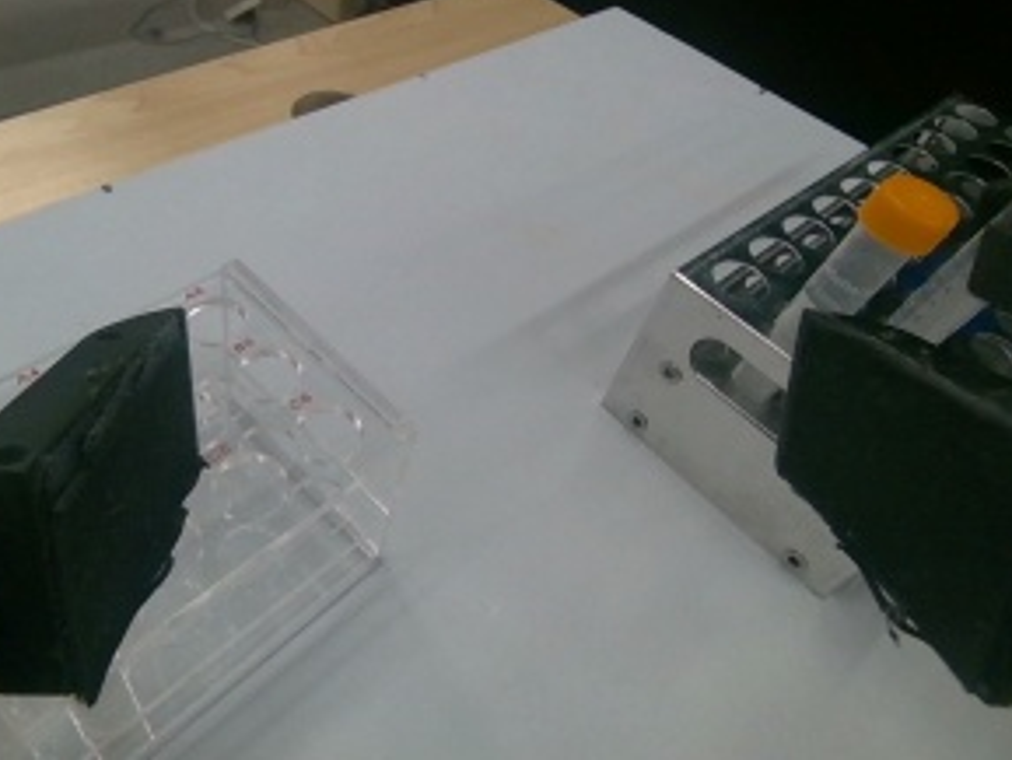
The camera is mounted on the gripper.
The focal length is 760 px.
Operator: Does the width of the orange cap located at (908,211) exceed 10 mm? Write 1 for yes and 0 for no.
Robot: 1
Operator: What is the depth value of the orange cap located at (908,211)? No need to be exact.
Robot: About 195 mm from the camera.
